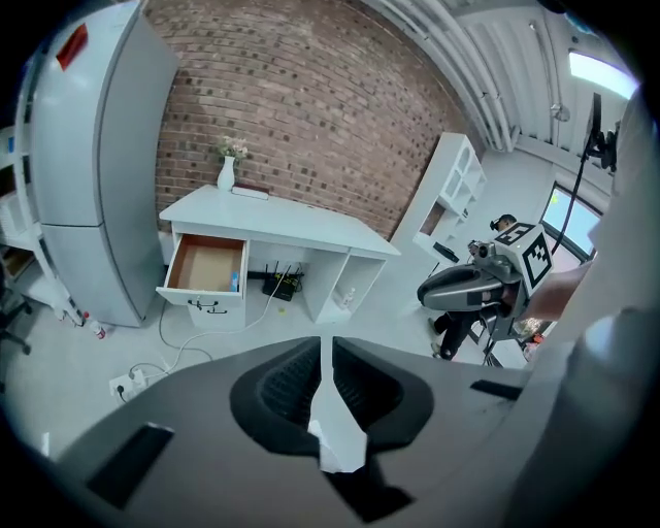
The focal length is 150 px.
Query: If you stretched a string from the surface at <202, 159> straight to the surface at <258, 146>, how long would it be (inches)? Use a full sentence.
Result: A string stretched from the surface at <202, 159> to the surface at <258, 146> would measure 16.1 inches.
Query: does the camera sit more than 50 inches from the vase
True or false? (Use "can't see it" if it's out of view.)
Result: False
